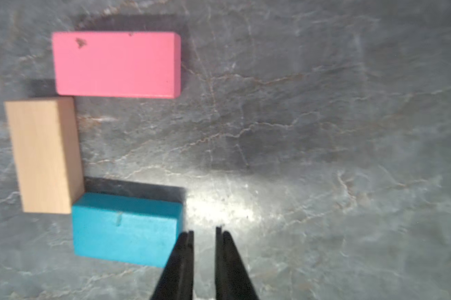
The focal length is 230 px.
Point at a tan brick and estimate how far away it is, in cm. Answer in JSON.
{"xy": [44, 154], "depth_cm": 12.3}
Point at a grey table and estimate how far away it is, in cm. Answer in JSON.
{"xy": [369, 94], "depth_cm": 11.5}
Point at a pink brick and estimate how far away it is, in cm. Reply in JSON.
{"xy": [117, 64], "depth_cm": 11.0}
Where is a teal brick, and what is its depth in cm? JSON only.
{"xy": [126, 229], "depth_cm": 12.5}
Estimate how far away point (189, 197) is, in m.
0.13
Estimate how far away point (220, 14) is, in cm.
11.5
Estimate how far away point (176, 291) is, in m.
0.06
